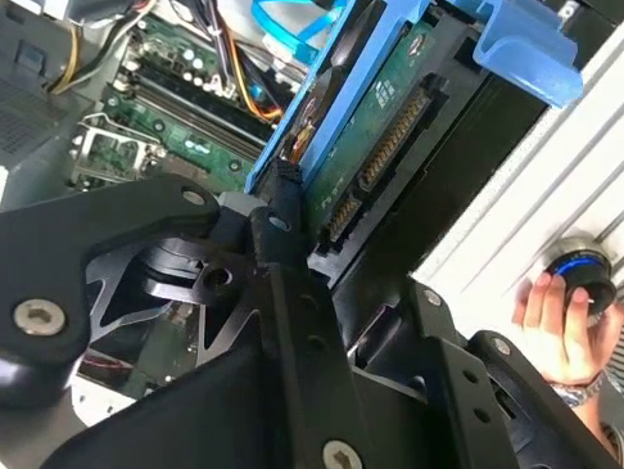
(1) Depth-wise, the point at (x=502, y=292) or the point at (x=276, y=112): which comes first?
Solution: The point at (x=276, y=112).
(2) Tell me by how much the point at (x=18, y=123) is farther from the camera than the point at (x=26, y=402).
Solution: Approximately 29.7 centimetres.
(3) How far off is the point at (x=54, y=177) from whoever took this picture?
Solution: Approximately 42.5 centimetres.
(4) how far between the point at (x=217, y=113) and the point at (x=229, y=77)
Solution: Approximately 4.5 centimetres.
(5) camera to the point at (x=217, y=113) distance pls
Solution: Approximately 42.1 centimetres.
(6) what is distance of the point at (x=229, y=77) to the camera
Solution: Approximately 38.3 centimetres.
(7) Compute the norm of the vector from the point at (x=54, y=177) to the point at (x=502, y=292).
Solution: Approximately 45.6 centimetres.
